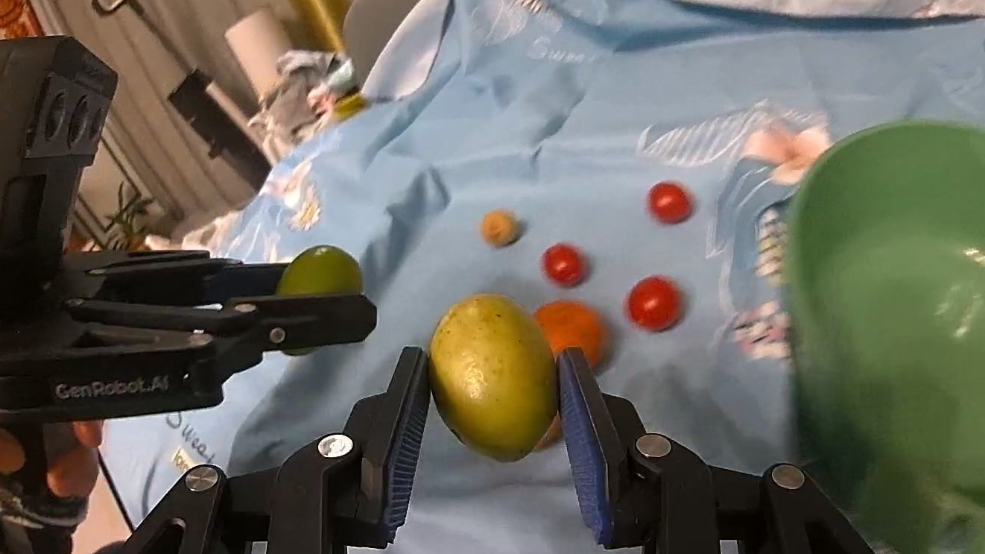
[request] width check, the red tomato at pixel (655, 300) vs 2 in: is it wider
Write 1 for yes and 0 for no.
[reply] 0
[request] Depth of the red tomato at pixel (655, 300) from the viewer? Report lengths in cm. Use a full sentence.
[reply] The depth of the red tomato at pixel (655, 300) is 22.2 cm.
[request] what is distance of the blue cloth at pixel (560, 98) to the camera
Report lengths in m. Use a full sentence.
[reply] The camera sees the blue cloth at pixel (560, 98) at a depth of 0.450 m.
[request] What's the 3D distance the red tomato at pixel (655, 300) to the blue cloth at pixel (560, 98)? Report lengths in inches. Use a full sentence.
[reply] In the real scene, the red tomato at pixel (655, 300) and the blue cloth at pixel (560, 98) are separated by 11.3 in, point to point.
